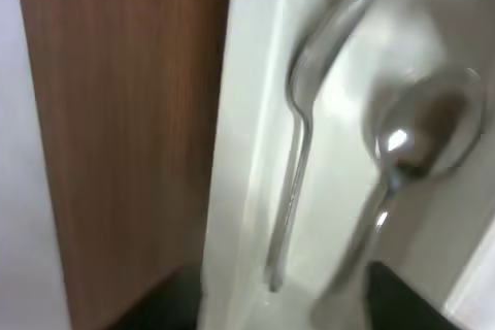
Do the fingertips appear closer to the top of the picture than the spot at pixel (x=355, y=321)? yes
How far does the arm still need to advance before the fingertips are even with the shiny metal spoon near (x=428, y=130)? 8.2 centimeters
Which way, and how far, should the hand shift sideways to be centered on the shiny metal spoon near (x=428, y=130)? 7.3 centimeters right
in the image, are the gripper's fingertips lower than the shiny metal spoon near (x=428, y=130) yes
